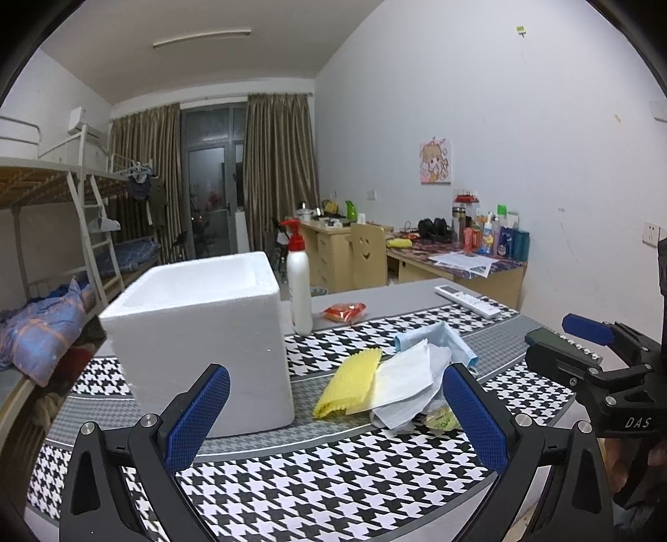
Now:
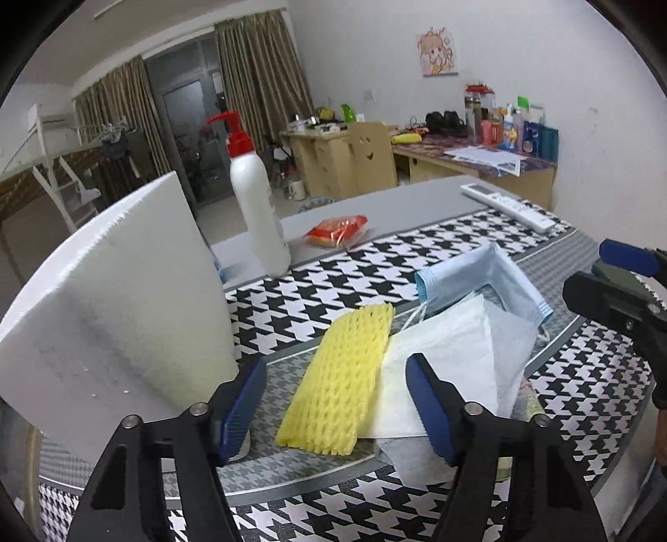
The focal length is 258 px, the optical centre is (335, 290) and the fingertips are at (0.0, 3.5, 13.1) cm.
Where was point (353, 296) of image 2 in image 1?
[355, 350]
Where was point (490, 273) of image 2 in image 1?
[442, 340]
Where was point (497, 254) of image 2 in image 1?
[446, 328]
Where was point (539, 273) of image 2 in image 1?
[479, 342]
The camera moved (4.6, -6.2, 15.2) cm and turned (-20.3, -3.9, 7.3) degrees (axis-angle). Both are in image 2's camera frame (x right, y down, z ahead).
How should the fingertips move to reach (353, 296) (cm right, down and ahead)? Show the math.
In image 1: (355, 350)
Lens distortion: small
With the camera's turn undone = (355, 350) rotated by (20.3, 3.9, -7.3) degrees = (374, 254)
Disparity in y = 254 - 296 = -42 px
Pixels from centre = 254 - 290 = -36 px
Depth = (focal length * move down - pixels from centre * move ahead) / disparity = (258 * (-6.2) - (-36) * 15.2) / (-42) = (-1599.6 - (-547.2)) / (-42) = -1052.4 / (-42) = 25.1 cm
Right of the camera = (x - centre x) * depth / focal length = (353 - 335) * 25.1 / 258 = 1.8 cm
Down from the camera = (y - centre y) * depth / focal length = (296 - 290) * 25.1 / 258 = 0.6 cm
From the fingertips = (right, down, depth) - fingertips = (1.8, 0.6, 25.1) - (0.0, 3.5, 13.1) = (1.8, -2.9, 12.0) cm
Between the fingers? no
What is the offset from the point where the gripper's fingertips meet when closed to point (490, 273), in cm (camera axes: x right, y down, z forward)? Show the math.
In image 1: (442, 340)
Lens distortion: too large to triangulate
Depth: about 21.0 cm
Right of the camera: about 14.6 cm
Down from the camera: about -1.6 cm
From the fingertips = (right, down, depth) - fingertips = (14.6, -1.6, 21.0) - (0.0, 3.5, 13.1) = (14.6, -5.1, 7.9) cm
Between the fingers? no
